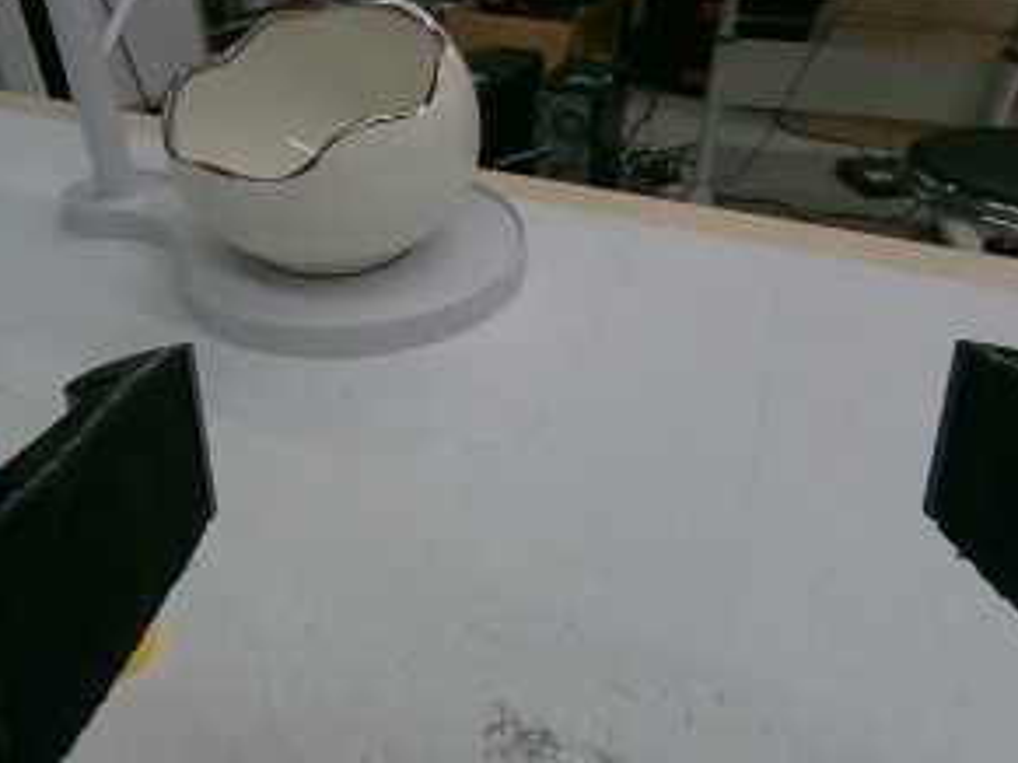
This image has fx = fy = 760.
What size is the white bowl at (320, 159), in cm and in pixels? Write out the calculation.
Physical size ≈ 12.2 cm
Edges: (193, 206), (466, 70)
Apparent size = √((466 - 193)² + (206 - 70)²) = 305 px
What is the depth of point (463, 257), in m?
0.349
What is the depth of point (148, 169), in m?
0.435
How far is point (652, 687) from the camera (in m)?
0.191
